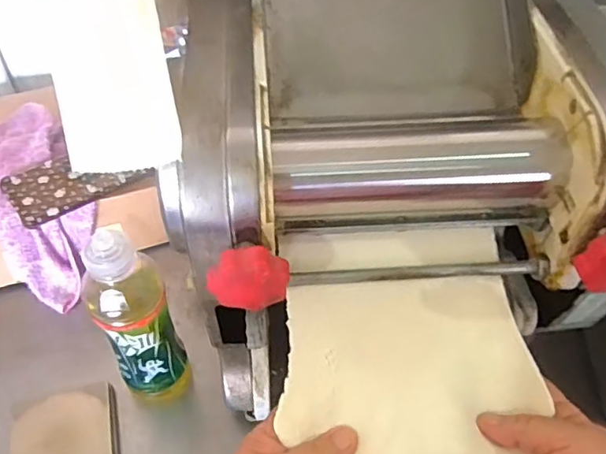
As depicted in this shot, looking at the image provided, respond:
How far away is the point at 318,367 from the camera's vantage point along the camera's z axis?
0.35 meters

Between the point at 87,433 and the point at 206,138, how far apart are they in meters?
0.38

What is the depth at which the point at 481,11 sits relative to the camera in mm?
429

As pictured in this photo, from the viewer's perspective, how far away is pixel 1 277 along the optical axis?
0.67 m

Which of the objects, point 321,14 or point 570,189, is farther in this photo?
point 321,14

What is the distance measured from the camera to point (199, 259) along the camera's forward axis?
0.33 metres

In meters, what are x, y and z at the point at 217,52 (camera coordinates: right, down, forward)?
(-0.055, -0.111, 0.357)

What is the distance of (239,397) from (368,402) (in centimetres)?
20.6

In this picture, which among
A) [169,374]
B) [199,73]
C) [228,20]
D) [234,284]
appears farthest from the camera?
[169,374]

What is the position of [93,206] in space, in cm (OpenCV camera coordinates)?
(-24.7, -2.5, 64.6)

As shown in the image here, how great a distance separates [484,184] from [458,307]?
0.277 ft

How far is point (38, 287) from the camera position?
64.7cm

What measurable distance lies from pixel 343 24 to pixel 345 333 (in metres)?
0.23

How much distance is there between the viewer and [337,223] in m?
0.39

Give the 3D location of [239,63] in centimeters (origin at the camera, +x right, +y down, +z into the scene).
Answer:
(-3.9, -10.1, 34.7)

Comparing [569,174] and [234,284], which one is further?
[569,174]

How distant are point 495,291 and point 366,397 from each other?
11.7 centimetres

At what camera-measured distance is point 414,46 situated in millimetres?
428

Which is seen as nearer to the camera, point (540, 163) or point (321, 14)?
point (540, 163)

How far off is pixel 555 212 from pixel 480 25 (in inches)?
6.09

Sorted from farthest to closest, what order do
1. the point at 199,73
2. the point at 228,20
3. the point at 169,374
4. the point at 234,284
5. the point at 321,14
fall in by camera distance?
the point at 169,374 > the point at 321,14 > the point at 228,20 > the point at 199,73 > the point at 234,284

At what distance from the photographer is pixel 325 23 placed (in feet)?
1.40

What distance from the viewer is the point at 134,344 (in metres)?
0.50
